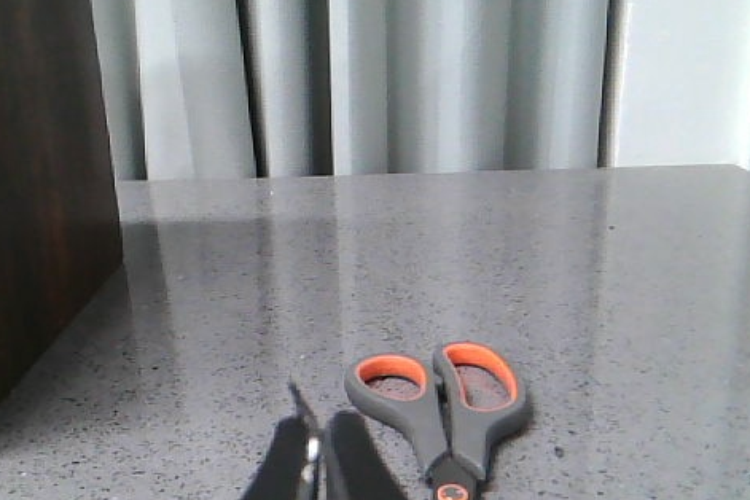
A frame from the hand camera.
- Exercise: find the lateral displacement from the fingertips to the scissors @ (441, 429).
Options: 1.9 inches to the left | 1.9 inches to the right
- 1.9 inches to the right
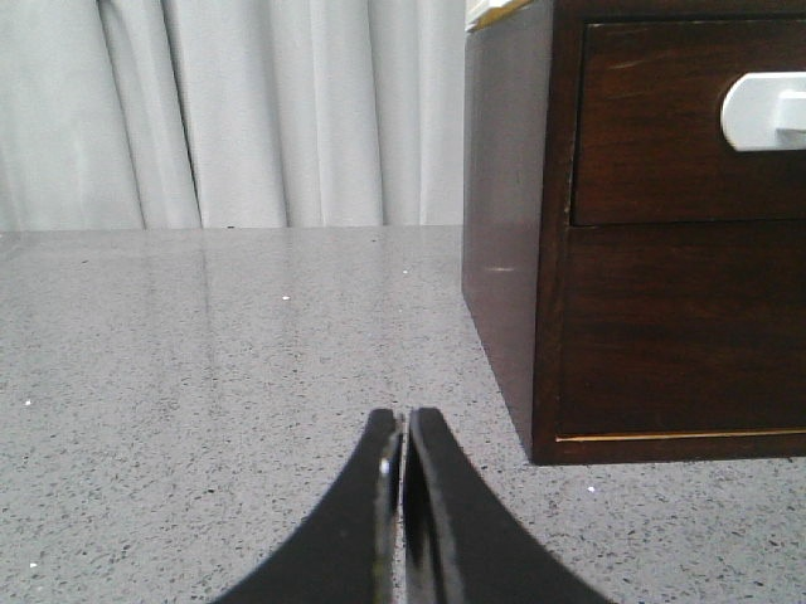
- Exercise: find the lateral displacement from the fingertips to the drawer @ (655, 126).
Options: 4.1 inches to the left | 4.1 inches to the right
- 4.1 inches to the right
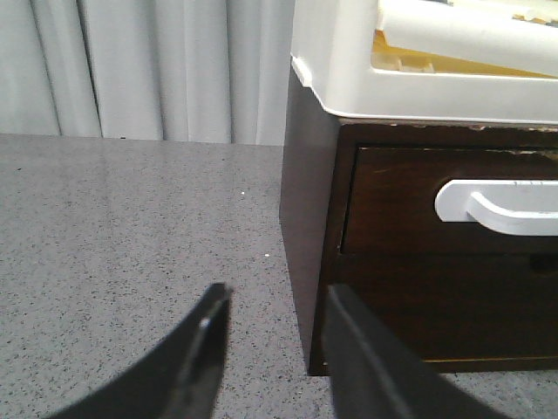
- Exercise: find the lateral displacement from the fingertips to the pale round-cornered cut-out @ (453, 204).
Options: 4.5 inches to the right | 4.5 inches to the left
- 4.5 inches to the right
